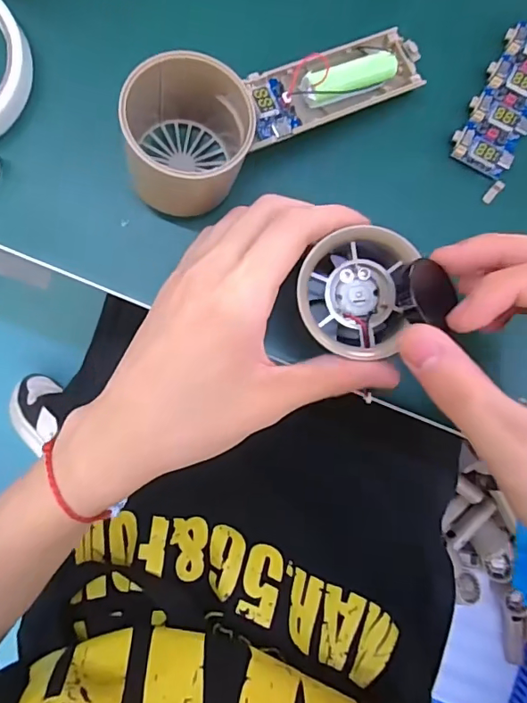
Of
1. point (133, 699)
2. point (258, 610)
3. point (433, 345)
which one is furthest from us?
point (258, 610)

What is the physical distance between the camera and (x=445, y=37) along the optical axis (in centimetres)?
26.5

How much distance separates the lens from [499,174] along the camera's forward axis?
0.875ft

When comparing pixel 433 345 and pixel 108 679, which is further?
pixel 108 679

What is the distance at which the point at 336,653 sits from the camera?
1.121ft

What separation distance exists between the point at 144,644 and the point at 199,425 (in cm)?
15.0

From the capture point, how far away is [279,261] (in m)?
0.201

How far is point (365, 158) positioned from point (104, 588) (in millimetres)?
321

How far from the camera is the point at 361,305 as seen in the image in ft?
0.737

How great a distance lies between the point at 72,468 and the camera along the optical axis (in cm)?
21.5

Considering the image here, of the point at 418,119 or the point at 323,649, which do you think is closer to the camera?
the point at 418,119

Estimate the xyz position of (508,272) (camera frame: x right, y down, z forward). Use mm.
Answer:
(88, -29, 181)

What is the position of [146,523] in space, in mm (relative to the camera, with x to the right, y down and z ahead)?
(-82, 118, 355)

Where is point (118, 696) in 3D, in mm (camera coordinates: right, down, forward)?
(-71, 165, 252)

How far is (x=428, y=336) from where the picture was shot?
0.606ft

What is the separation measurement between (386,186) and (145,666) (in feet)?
0.933

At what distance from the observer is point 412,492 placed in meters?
0.398

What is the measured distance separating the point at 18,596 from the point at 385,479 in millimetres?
255

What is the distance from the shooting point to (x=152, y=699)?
10.12 inches

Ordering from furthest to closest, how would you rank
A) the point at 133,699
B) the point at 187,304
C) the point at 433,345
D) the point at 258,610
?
1. the point at 258,610
2. the point at 133,699
3. the point at 187,304
4. the point at 433,345

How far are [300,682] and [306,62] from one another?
0.308 m

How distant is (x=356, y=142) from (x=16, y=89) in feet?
0.590
